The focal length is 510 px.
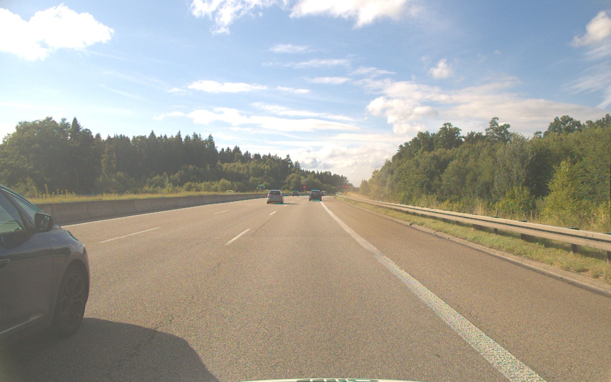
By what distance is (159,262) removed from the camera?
34.8 ft

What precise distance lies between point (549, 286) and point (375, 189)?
71457mm

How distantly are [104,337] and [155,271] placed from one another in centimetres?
444

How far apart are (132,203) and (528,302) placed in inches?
1108

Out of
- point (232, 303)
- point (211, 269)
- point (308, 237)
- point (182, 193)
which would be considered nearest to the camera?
point (232, 303)

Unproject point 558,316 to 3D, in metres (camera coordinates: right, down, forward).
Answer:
(3.12, 1.55, 6.47)

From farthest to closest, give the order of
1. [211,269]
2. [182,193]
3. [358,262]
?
1. [182,193]
2. [358,262]
3. [211,269]

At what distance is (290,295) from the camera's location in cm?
752

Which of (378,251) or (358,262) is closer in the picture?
(358,262)

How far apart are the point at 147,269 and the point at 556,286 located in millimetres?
7334

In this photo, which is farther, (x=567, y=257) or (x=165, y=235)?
(x=165, y=235)

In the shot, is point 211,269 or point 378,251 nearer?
point 211,269

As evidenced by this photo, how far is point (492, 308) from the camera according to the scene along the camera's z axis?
6834 mm

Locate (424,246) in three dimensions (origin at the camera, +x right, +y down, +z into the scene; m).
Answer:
(3.19, 1.57, 14.34)

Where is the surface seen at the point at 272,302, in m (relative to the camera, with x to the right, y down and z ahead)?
(-0.52, 1.52, 7.13)

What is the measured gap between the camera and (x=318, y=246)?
14.2 m

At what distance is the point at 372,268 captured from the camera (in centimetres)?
1021

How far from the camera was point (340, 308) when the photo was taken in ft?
21.9

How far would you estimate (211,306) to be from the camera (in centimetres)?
676

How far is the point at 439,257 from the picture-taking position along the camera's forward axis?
39.6 feet

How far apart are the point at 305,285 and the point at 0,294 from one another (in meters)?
4.93

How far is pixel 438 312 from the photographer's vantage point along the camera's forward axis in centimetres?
655

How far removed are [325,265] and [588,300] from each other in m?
4.80
